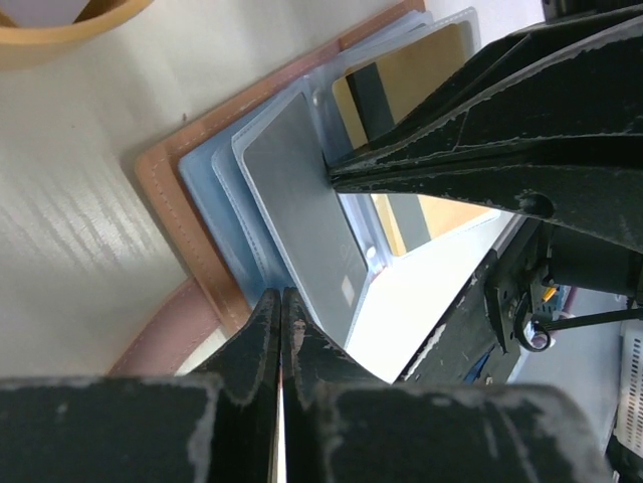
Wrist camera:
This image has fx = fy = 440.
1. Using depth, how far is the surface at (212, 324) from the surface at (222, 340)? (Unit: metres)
0.009 metres
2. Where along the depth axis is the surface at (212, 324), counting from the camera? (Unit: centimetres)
It's 14.4 centimetres away.
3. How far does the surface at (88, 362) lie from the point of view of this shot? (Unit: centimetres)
Looks like 11.7 centimetres.
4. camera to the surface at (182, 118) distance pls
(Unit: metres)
I'd say 0.129 metres.
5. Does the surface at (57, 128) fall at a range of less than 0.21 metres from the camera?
Yep
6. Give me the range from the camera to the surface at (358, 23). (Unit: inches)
7.2 inches, roughly.
